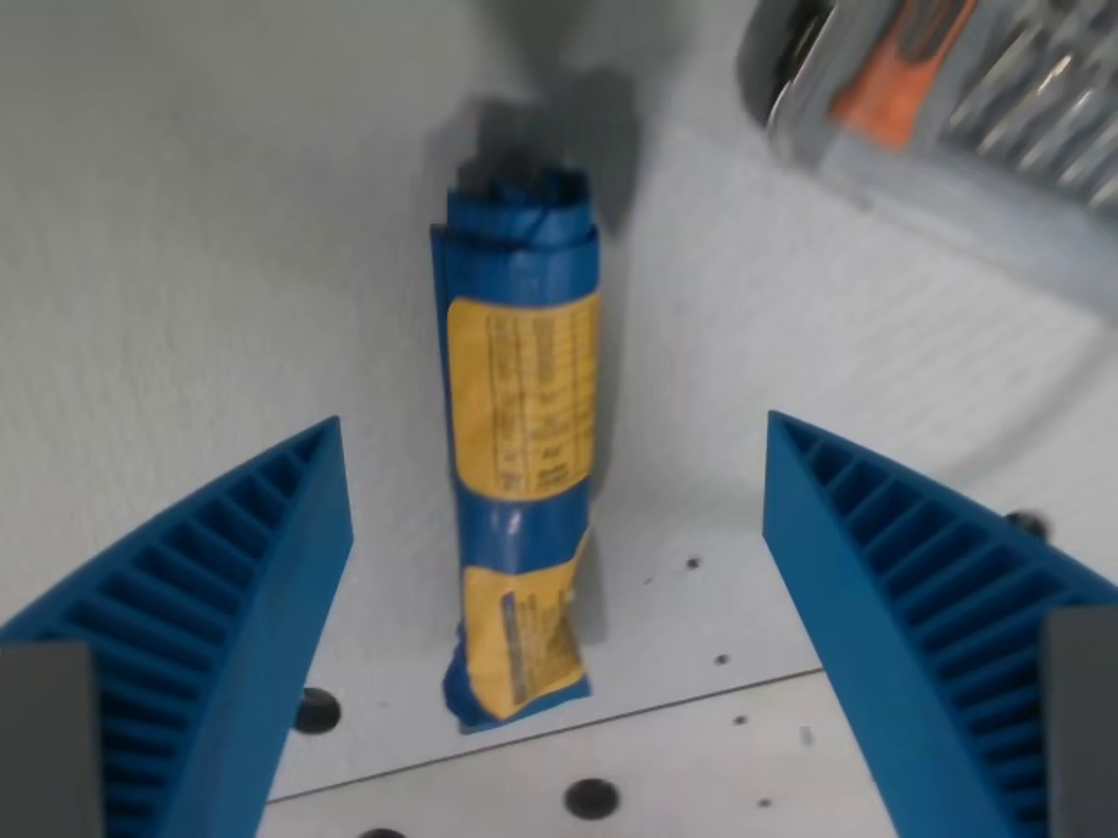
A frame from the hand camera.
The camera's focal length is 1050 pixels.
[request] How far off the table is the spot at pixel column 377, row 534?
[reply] 0.0 centimetres
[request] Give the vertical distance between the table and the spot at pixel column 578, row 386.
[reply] 3.0 centimetres
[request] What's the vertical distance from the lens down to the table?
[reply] 24.6 centimetres
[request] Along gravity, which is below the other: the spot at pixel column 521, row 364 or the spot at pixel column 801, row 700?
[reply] The spot at pixel column 801, row 700
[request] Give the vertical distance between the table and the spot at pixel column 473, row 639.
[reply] 2.7 centimetres
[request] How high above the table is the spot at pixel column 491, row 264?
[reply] 3.1 centimetres
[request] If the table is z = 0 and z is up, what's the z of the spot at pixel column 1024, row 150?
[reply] 1.7 centimetres
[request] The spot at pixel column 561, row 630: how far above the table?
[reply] 2.7 centimetres
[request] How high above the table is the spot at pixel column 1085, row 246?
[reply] 1.7 centimetres
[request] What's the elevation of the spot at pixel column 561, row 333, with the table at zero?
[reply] 3.3 centimetres
